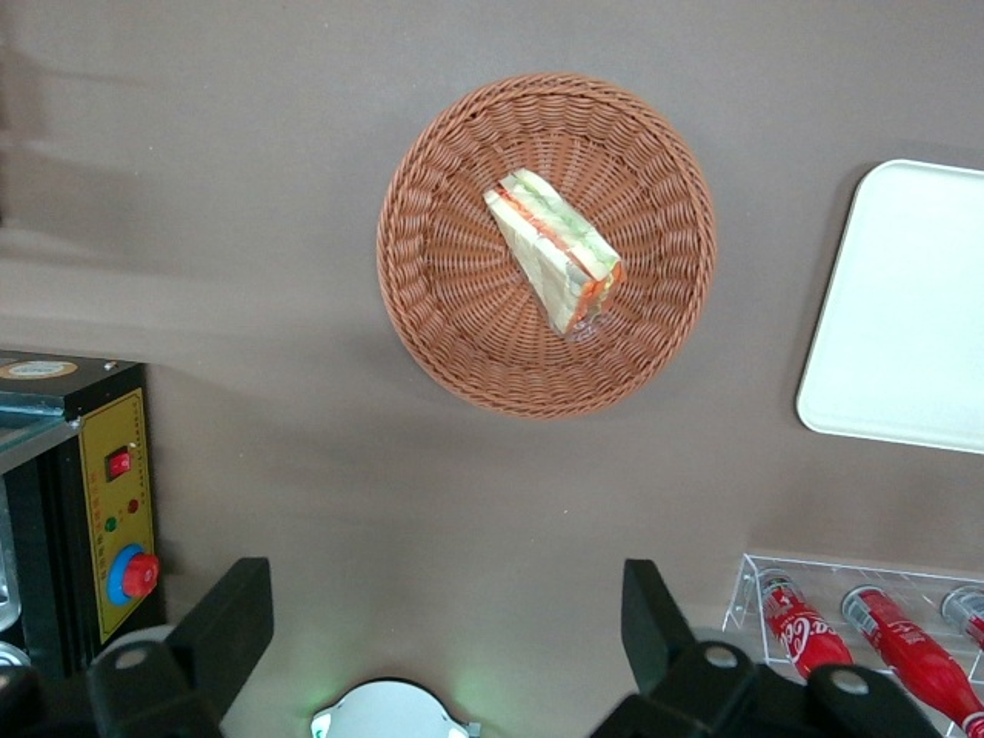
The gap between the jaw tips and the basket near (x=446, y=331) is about 418 millimeters.
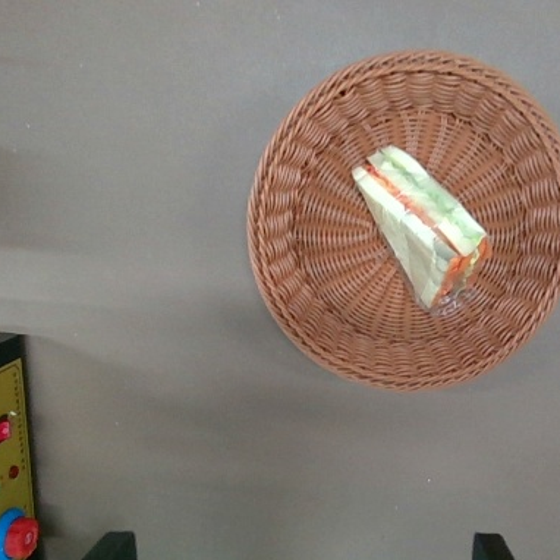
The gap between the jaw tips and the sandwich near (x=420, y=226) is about 335 millimeters.
